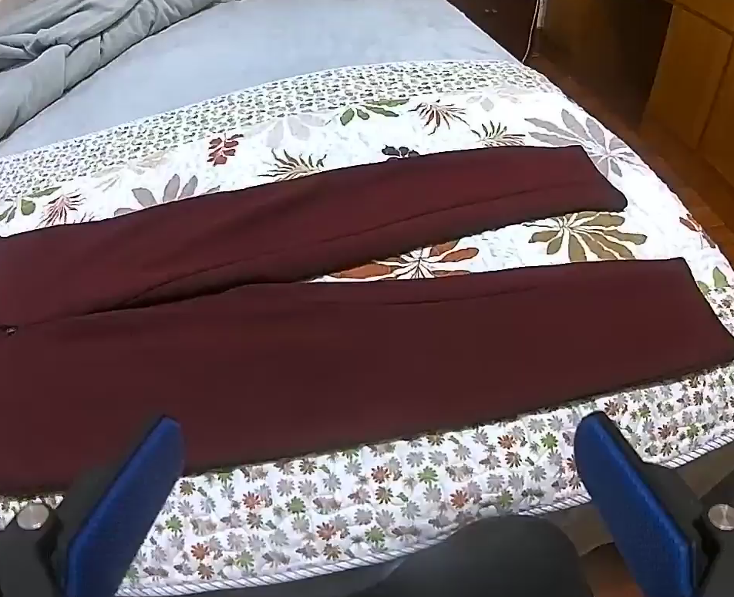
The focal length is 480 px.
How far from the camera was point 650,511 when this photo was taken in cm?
7.3

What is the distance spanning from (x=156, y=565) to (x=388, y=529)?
18.4 cm

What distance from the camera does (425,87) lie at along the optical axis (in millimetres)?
745

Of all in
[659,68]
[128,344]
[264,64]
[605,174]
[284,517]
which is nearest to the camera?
[284,517]

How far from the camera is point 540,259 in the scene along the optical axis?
0.46m

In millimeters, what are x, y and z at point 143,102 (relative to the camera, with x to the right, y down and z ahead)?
(-462, -398, 847)

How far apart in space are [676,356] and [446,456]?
9.12 inches

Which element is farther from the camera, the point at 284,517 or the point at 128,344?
the point at 128,344

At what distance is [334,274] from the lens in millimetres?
468

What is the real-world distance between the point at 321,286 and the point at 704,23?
5.286 feet

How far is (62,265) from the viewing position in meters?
0.49

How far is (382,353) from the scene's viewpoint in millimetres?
397

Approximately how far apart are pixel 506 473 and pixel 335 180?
0.38m

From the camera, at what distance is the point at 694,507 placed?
6.9 cm

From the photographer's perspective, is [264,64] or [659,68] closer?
[264,64]

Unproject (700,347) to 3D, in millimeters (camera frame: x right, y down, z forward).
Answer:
(314, 48, 370)

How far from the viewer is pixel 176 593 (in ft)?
0.97

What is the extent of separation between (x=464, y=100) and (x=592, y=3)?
158.8cm

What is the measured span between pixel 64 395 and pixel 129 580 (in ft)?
0.60

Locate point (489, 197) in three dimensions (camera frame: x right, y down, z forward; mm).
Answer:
(138, -113, 516)

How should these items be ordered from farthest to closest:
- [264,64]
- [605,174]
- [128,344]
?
[264,64] → [605,174] → [128,344]

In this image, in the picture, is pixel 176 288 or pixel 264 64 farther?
pixel 264 64

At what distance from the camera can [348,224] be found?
498 mm
